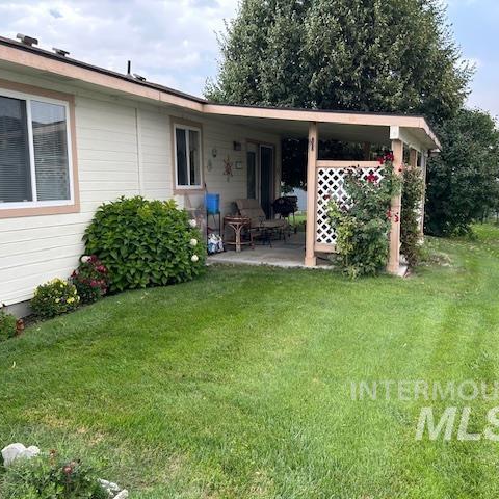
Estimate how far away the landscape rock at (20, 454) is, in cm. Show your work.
Edges: (2, 458), (38, 447)
True size ≈ 17.6 cm
Size in pixels = sqrt((38 - 2)^2 + (458 - 447)^2) = 38 px
Focal length ≈ 470 px
Distance from the camera = focal length * true size / size in pixels = 470 * 17.6 / 38 = 217.7 cm
